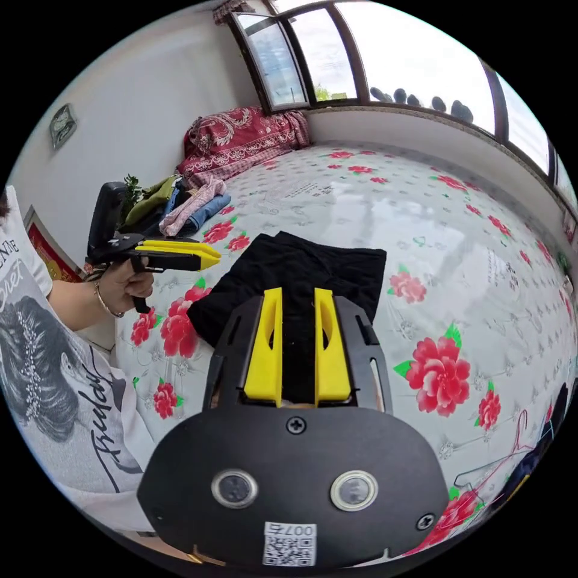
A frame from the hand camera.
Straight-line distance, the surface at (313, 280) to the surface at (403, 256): 10.0 inches.
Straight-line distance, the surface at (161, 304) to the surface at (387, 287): 27.1 inches.
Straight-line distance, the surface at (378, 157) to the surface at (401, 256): 43.7 inches.
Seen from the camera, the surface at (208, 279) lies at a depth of 20.0 inches.
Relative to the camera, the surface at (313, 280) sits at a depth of 14.5 inches.
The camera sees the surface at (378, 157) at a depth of 35.2 inches.
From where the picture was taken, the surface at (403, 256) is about 14.8 inches away.
